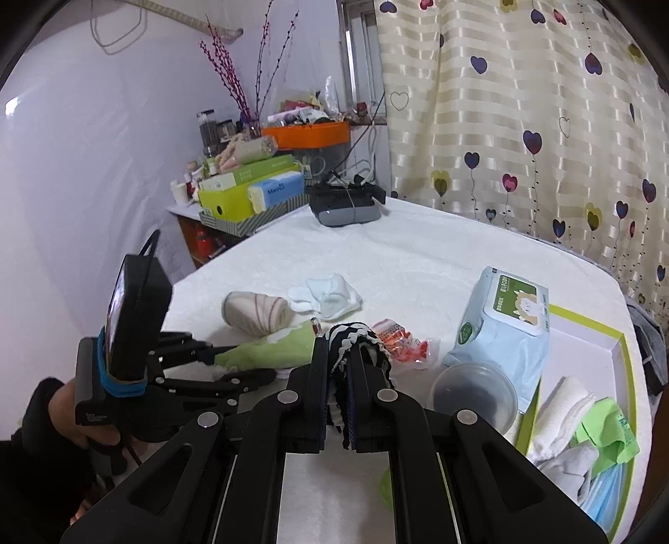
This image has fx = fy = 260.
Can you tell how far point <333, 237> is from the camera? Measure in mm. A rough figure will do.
The camera is 480 millimeters from point <333, 237>.
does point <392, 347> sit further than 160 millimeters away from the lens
Yes
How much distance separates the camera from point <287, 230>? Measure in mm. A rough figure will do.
523 millimeters, roughly.
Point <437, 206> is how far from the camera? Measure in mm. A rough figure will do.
Roughly 651 millimeters.
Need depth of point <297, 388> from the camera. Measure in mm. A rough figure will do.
Its depth is about 87 millimeters.
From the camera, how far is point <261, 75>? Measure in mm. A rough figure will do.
I'd say 762 millimeters.
